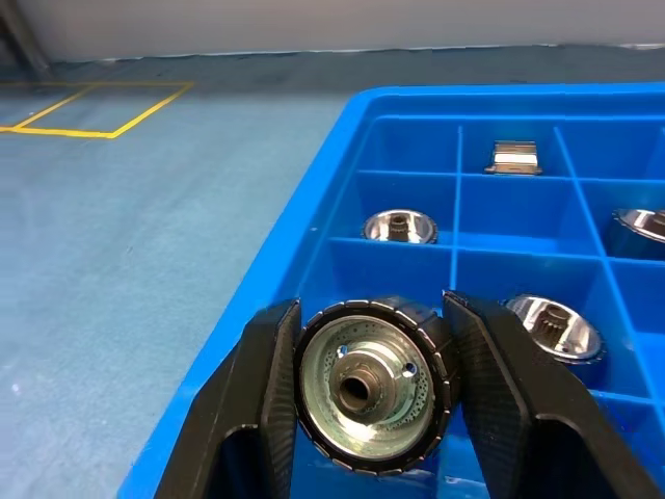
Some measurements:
what is distance of pixel (296, 254) to the camera
A: 76 millimetres
B: 150 millimetres
Answer: B
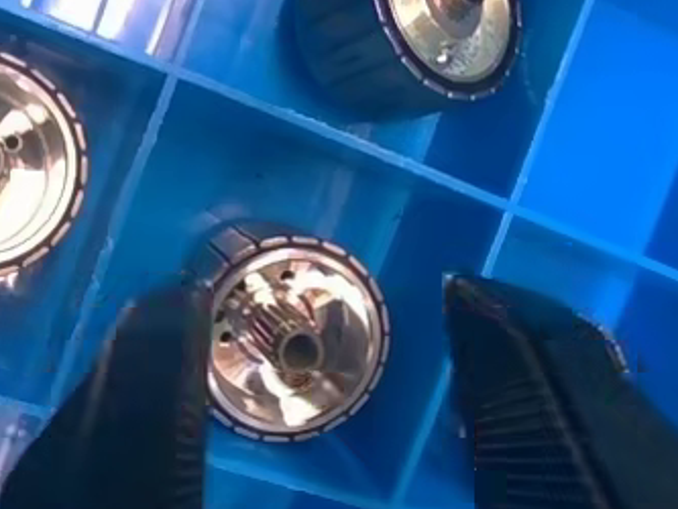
what is distance of pixel (15, 145) to the camera
A: 203 millimetres
B: 126 millimetres
Answer: B
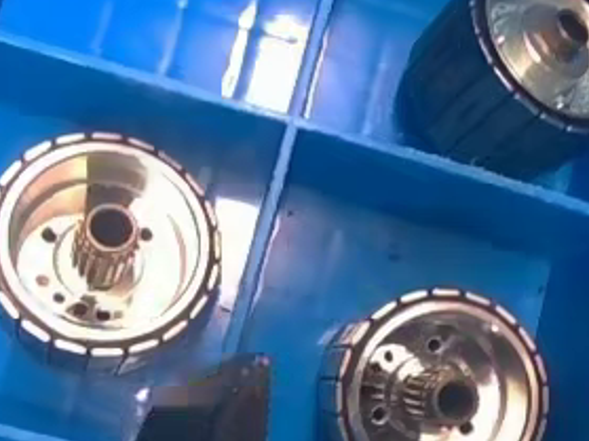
what is distance of pixel (214, 439) to the camera
A: 82 millimetres
B: 164 millimetres
Answer: A
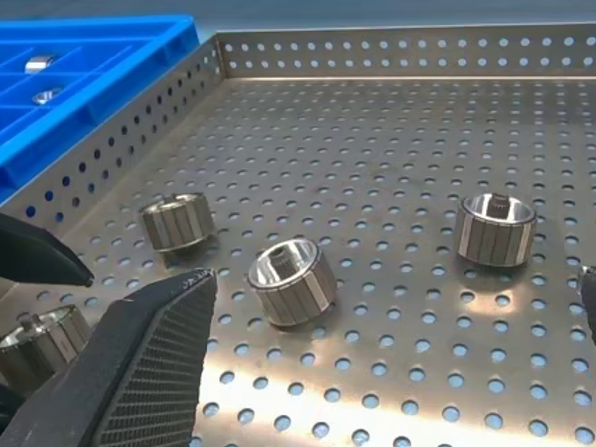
what is distance of pixel (398, 83) to the camera
A: 444 millimetres
B: 622 millimetres
C: 317 millimetres
Answer: A
